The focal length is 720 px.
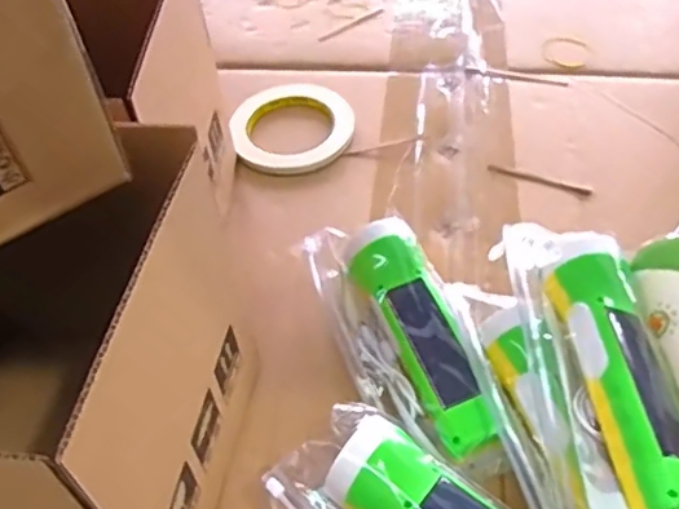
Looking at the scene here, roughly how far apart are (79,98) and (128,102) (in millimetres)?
92

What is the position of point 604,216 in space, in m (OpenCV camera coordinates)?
(0.210, -0.030, 0.567)

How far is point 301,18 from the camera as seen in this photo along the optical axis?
30.07 inches

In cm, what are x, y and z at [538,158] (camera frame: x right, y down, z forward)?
(16.9, -8.2, 60.7)

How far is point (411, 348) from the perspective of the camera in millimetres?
457

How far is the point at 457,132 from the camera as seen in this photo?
63.5cm

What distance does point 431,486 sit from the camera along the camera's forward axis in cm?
38.8

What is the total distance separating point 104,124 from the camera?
0.998ft

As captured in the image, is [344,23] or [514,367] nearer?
[514,367]

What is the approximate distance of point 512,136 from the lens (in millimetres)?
623

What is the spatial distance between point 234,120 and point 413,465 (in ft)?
1.26

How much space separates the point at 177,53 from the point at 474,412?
287 mm

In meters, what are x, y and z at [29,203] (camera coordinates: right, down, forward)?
(-0.129, -0.021, 0.302)

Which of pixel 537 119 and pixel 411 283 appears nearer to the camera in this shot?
pixel 411 283

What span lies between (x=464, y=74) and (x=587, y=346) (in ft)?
1.18

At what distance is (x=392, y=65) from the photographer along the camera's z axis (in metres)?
0.71

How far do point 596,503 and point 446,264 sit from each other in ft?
0.71

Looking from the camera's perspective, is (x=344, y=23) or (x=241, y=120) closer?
(x=241, y=120)

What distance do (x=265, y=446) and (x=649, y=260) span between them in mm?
269

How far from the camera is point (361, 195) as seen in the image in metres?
0.60

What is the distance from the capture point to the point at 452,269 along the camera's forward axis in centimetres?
53.3

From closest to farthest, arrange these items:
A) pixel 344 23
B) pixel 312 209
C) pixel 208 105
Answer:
pixel 208 105
pixel 312 209
pixel 344 23

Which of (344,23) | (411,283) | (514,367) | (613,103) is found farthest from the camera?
(344,23)
